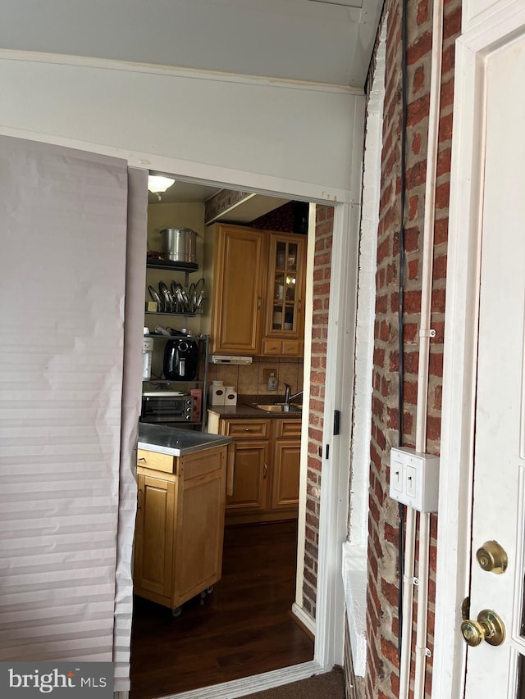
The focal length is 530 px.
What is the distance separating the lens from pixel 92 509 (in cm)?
194

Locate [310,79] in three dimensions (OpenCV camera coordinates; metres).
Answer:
(0.21, -1.17, 2.30)

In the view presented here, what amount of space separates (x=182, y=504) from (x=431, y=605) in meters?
1.82

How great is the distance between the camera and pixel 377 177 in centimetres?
233

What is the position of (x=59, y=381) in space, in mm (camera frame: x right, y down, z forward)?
(-721, 114, 1895)

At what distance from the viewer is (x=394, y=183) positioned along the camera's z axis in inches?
61.1

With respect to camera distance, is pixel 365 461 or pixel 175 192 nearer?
pixel 365 461

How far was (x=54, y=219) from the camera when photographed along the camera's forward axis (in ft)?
6.20

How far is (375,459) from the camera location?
1741mm

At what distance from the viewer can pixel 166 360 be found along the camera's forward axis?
4719 millimetres

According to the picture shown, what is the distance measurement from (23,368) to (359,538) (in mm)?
1612

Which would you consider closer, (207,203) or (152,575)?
(152,575)

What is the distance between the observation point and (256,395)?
5.22 meters

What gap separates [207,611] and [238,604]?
0.20 metres

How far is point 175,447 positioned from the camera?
2.82 metres

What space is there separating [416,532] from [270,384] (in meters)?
3.95

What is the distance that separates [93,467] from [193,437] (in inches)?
49.5

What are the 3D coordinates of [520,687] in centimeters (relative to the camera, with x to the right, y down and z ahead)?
(50, 65, 103)

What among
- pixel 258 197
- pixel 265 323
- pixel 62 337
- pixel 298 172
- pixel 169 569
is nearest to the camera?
pixel 62 337

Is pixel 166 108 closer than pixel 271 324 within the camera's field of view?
Yes

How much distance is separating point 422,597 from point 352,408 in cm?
129

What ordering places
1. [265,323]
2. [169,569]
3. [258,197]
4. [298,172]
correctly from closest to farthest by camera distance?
[298,172]
[169,569]
[258,197]
[265,323]

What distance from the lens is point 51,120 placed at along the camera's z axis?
6.28 ft
